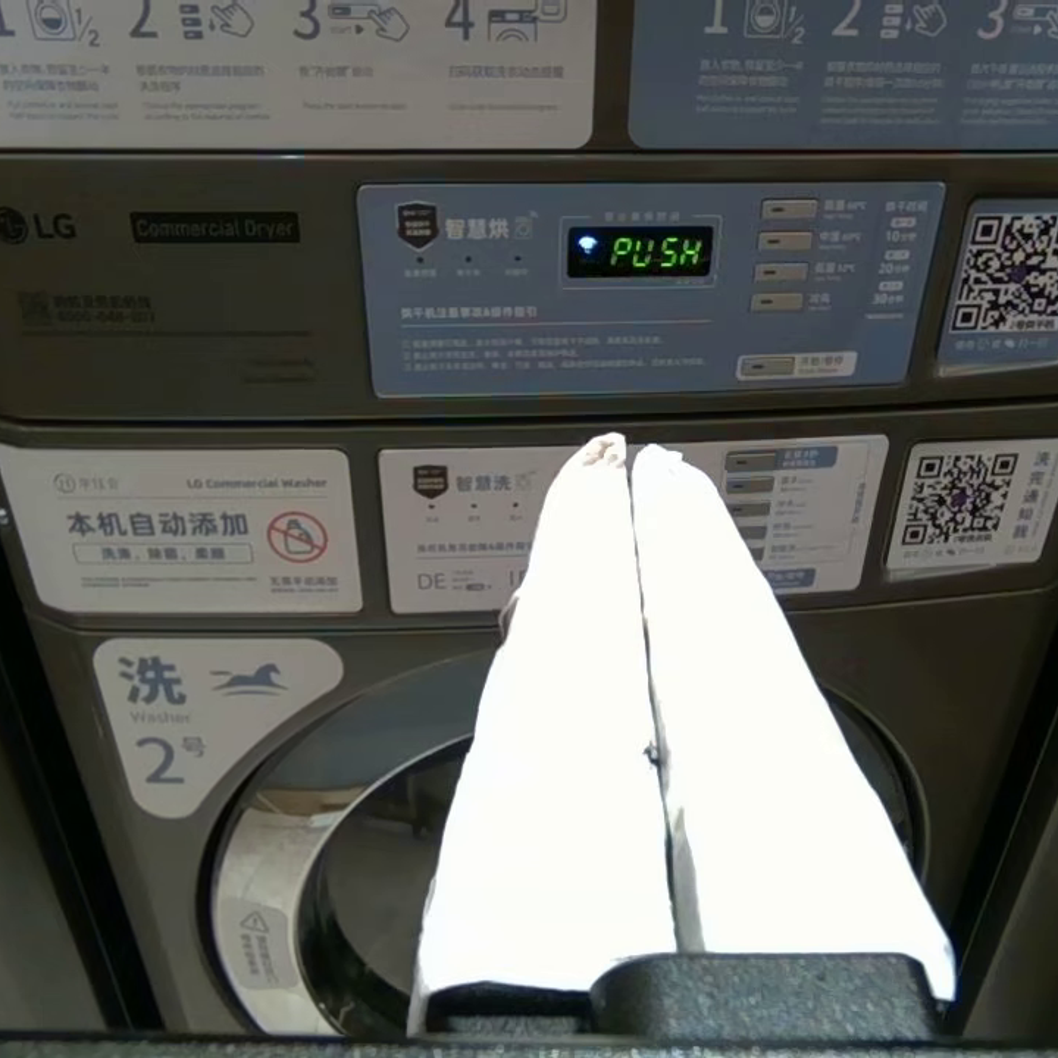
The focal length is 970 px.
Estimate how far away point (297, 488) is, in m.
0.516
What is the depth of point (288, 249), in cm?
44.9
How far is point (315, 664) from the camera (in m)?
0.578
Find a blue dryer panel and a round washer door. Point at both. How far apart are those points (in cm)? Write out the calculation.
Blue dryer panel: pixel (629, 285), depth ≈ 47.0 cm
Round washer door: pixel (363, 869), depth ≈ 69.3 cm
Offset in the image plane ≈ 39.9 cm
Depth offset = 69.3 − 47.0 = 22.3 cm
Total distance = √(offset in the image plane² + depth offset²) = √(39.9² + 22.3²) = 45.7 cm
